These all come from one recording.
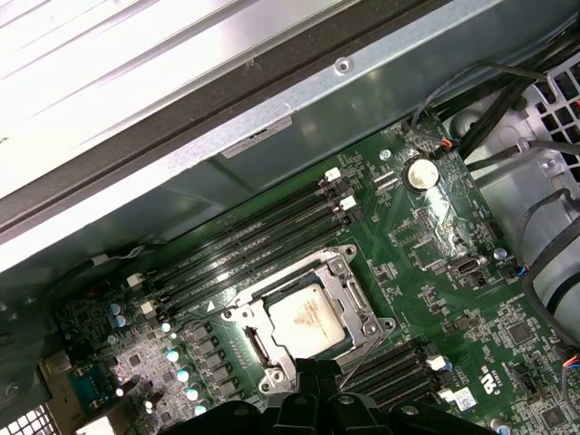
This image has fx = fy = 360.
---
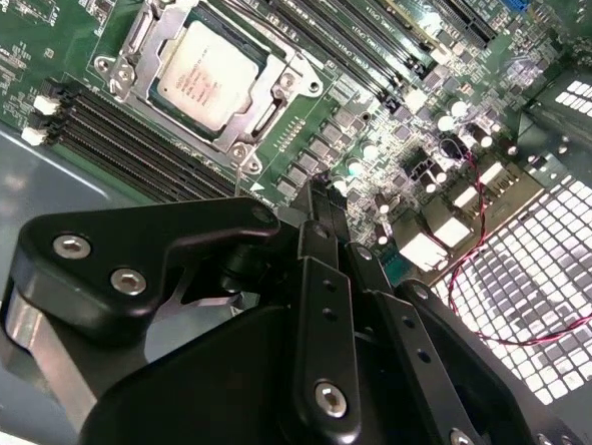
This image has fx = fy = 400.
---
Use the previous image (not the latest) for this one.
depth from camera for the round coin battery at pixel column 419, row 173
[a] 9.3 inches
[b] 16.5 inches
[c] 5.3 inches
a
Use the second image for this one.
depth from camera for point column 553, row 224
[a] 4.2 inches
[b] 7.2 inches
b
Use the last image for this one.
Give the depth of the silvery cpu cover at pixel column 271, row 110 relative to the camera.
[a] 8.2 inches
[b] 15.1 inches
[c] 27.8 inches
a
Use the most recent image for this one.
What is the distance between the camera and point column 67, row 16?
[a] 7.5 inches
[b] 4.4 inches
a
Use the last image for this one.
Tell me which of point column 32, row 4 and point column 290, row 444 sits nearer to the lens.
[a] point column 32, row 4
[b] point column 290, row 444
b
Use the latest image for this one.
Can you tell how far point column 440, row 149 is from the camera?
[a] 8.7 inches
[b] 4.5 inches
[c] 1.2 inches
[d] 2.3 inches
a
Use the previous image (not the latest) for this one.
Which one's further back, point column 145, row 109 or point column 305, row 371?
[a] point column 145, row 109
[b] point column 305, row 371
a
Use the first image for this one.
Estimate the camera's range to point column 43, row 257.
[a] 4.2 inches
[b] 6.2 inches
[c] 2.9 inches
b
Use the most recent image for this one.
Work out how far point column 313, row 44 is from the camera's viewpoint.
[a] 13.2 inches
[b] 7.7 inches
b
